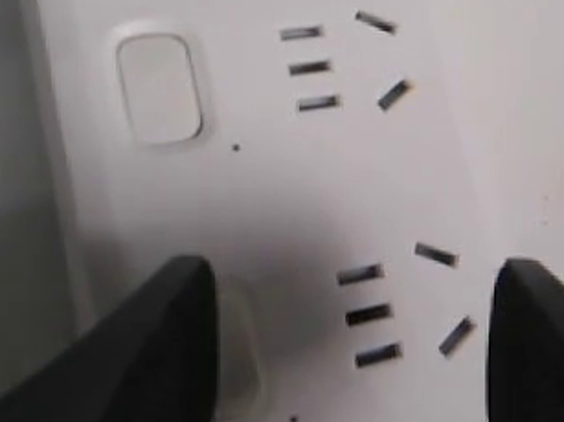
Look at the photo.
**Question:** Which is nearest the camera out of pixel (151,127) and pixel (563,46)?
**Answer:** Of pixel (151,127) and pixel (563,46), the camera is closer to pixel (151,127).

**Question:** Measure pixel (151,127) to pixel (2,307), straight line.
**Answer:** The 3D distance between pixel (151,127) and pixel (2,307) comes to 4.3 cm.

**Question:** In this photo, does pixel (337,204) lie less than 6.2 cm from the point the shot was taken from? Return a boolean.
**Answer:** False

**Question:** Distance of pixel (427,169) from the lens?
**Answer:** Seen from the camera, pixel (427,169) lies at a depth of 16.0 cm.

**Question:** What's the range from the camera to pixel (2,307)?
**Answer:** The distance from the camera to pixel (2,307) is 16.2 cm.

